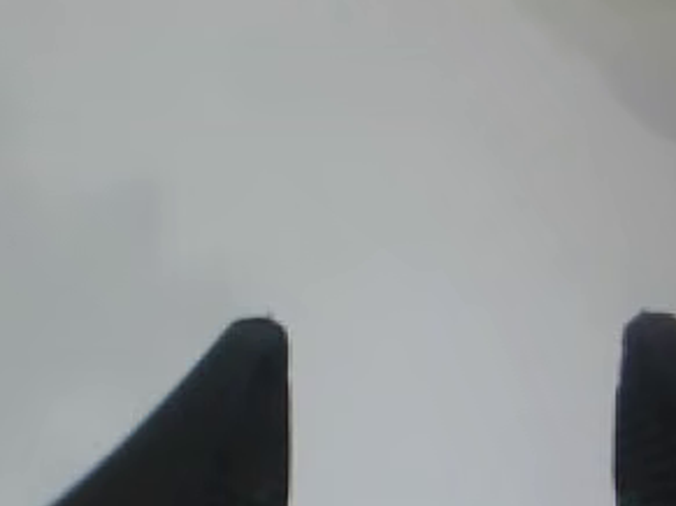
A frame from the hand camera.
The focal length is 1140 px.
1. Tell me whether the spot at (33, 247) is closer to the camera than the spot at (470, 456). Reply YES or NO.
NO
